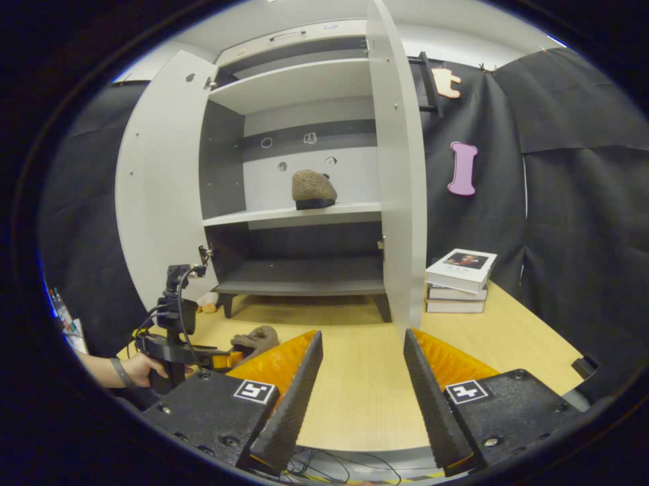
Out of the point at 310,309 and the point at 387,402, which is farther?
the point at 310,309

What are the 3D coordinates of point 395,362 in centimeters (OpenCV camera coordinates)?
(13.4, 28.1, 36.4)

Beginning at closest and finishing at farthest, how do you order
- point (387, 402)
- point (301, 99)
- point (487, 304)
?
point (387, 402) < point (487, 304) < point (301, 99)

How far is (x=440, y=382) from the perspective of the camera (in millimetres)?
69

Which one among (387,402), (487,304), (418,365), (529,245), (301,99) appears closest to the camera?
(418,365)

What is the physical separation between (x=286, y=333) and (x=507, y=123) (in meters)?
1.400

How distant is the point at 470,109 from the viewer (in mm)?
693

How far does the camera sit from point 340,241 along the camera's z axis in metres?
0.761

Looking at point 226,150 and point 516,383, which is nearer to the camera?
point 516,383

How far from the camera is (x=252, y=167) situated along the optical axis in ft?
2.447

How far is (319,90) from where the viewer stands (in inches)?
21.37

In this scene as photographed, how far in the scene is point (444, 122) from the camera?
75.3 centimetres

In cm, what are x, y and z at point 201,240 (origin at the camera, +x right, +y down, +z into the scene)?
(-33.7, -0.9, 52.2)

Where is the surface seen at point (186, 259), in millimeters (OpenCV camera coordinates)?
(-347, 42, 455)

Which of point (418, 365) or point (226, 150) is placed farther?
point (226, 150)

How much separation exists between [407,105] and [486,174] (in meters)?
0.919

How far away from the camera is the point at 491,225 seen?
0.804 m

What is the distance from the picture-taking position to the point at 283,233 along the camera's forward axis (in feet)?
2.609

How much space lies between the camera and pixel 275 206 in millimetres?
776

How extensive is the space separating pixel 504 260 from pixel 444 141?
2.447 feet

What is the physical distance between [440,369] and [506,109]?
52.54 inches

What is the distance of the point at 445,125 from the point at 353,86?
0.533 metres

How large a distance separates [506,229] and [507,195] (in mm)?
198
